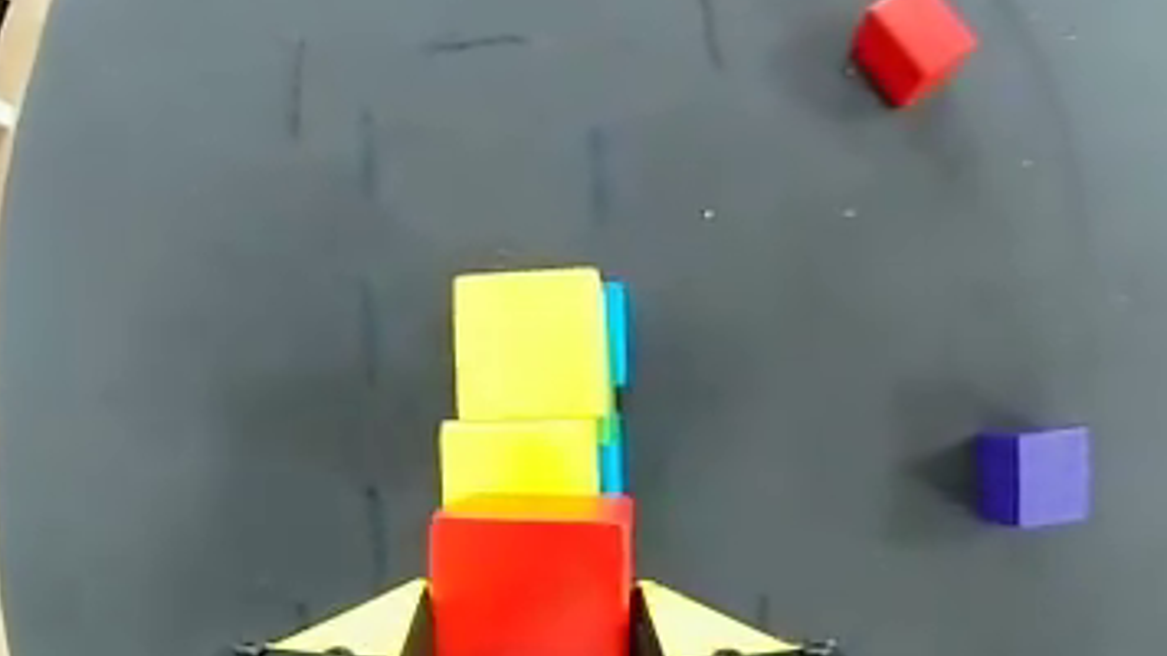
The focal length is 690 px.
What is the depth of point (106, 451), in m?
0.25
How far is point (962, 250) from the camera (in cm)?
21.1
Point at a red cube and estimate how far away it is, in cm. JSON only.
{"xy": [532, 598], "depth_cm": 9.8}
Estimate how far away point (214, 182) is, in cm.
25.8
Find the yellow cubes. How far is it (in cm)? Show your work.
Pixel: (529, 352)
Edges: (454, 346), (611, 346)
Size in pixels = 611 - 454 = 157 px
True size: about 3.2 cm
Depth = focal length * true size / size in pixels = 690 * 3.2 / 157 = 14.1 cm
